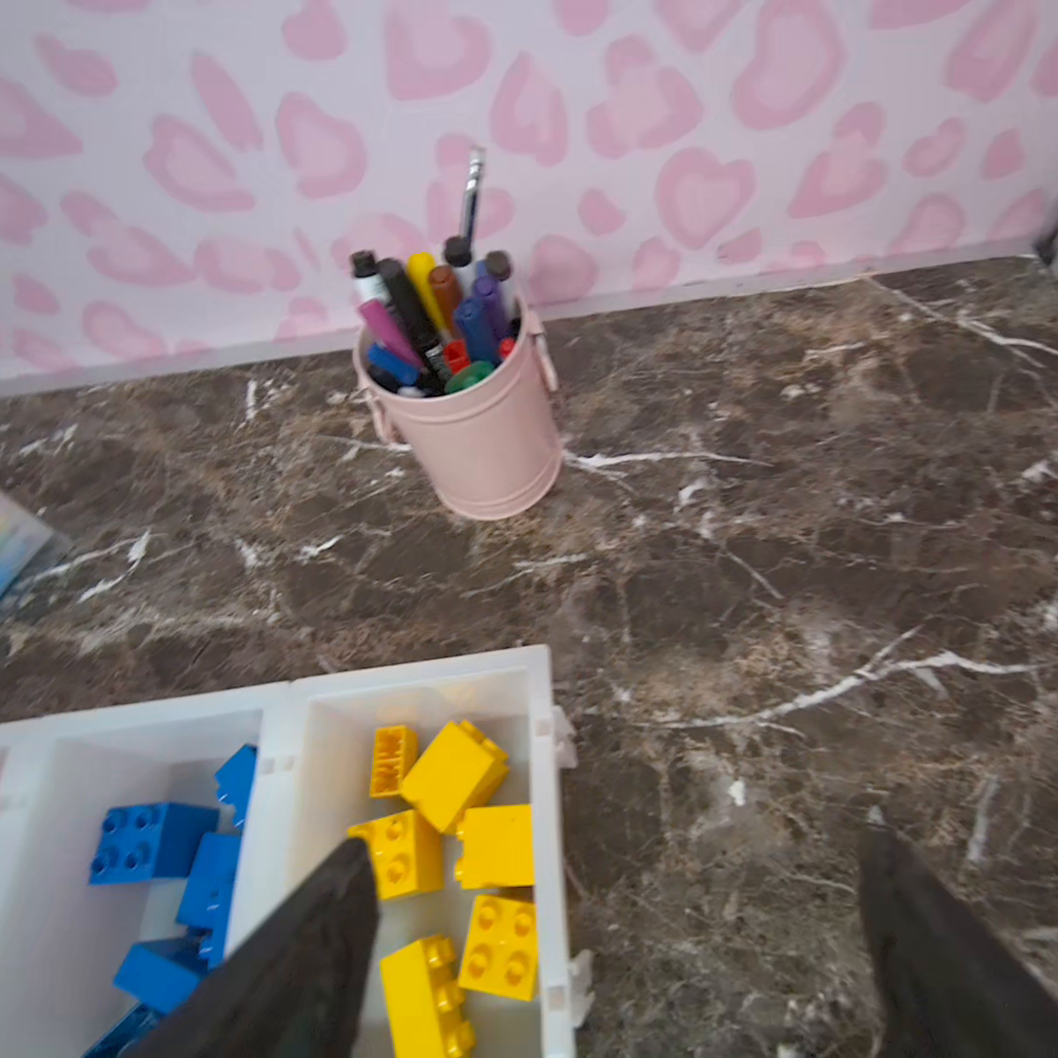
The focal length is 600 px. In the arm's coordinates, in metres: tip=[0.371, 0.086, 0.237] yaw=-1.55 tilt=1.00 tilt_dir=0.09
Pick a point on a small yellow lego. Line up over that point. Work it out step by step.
Small yellow lego: at (498, 967)
Where the gripper would land: (663, 889)
Error right in the image ~ -0.069 m
Error up in the image ~ -0.027 m
Image right, in the arm's axes = (cos(yaw), sin(yaw)) = (cos(-1.55), sin(-1.55)) = (0.021, -1.000)
Image up, in the arm's axes = (-sin(yaw), cos(yaw)) = (1.000, 0.021)
Move = error right * image right + error up * image up = -0.069 * (0.021, -1.000) + (-0.027) * (1.000, 0.021) = (-0.028, 0.068) m
New position = tip + move = (0.371, 0.086) + (-0.028, 0.068) = (0.343, 0.154) m
Length of the move = sqrt((-0.028)**2 + 0.068**2) = 0.074 m
Lined up before moving (within 0.02 m)? 0.074 >= 0.02, so no
